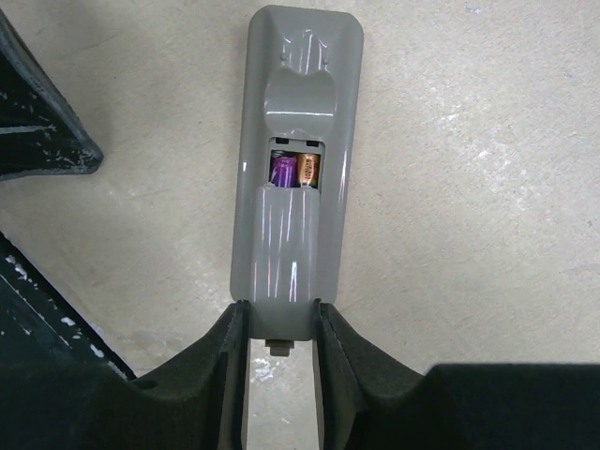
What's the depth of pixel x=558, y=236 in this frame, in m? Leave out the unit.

0.203

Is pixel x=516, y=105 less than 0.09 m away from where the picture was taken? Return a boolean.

False

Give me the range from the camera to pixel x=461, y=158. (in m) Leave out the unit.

0.196

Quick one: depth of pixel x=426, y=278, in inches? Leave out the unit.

8.0

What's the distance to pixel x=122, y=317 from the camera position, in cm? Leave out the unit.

20.0

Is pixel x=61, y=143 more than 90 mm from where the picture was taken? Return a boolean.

True

